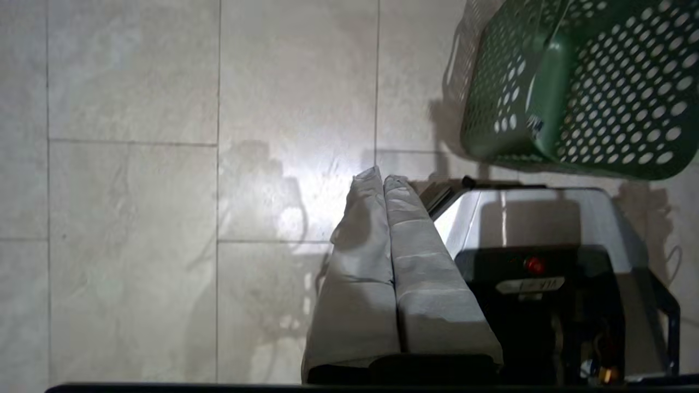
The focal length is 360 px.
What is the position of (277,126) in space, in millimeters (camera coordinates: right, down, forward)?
(-155, -167, 784)

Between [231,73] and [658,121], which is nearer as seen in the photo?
[658,121]

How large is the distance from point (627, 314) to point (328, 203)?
58.6cm

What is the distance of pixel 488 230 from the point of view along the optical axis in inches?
21.69

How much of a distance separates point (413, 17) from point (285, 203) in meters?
0.512

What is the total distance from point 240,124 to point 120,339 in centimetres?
54.1

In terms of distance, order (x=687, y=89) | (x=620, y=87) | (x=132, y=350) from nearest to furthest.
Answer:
(x=687, y=89), (x=620, y=87), (x=132, y=350)

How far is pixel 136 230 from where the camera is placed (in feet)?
2.522

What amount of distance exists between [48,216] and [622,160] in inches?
45.11

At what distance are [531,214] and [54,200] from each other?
0.940 metres

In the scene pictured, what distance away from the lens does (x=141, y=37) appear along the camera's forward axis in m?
0.749

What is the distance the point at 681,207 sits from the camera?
33.98 inches

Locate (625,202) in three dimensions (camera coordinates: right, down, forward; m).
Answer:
(0.676, 0.001, 0.848)

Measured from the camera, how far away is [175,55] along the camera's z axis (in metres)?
0.757

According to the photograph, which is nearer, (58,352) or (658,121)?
(658,121)

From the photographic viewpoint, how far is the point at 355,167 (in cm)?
80.1

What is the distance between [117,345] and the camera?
2.533 feet

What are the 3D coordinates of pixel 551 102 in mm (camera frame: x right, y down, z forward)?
(472, -231, 807)

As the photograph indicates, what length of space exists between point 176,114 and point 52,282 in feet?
1.474

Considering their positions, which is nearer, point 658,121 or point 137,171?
point 658,121

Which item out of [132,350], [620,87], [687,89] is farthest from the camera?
[132,350]

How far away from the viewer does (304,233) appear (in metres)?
0.795

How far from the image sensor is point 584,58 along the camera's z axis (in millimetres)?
759
